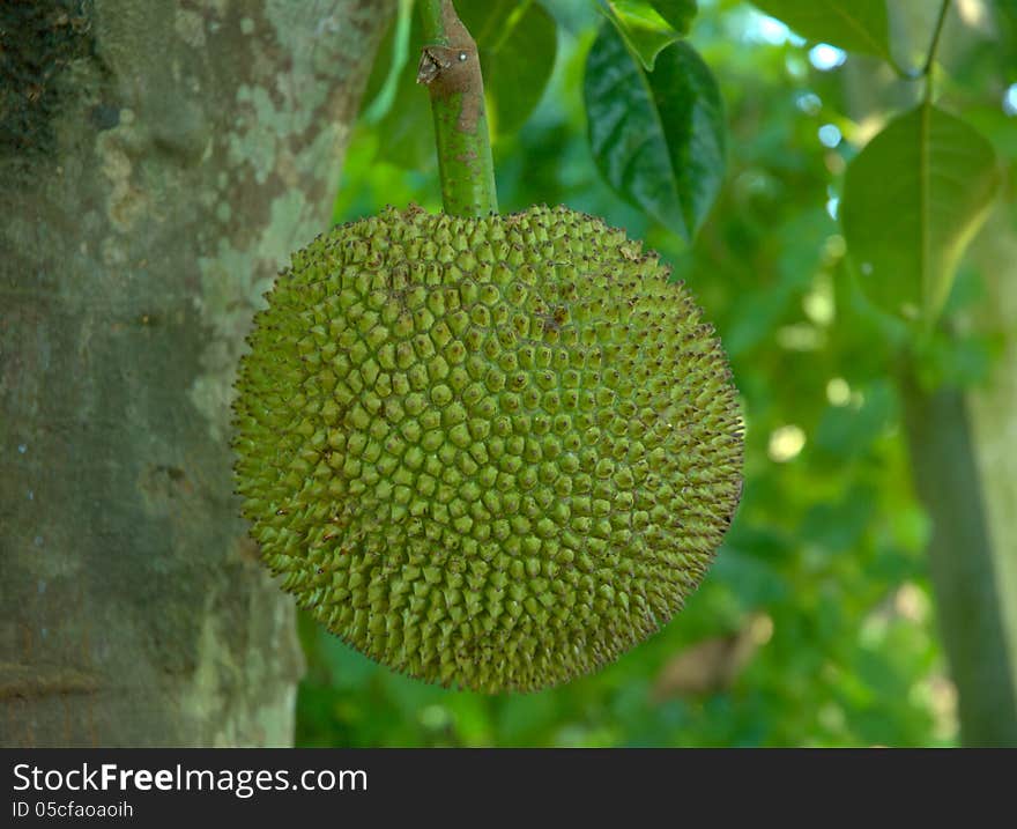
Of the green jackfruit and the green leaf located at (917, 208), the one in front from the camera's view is the green jackfruit.
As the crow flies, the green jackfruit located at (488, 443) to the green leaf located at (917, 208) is 16.0 inches.
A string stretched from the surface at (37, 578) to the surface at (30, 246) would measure 6.0 inches.
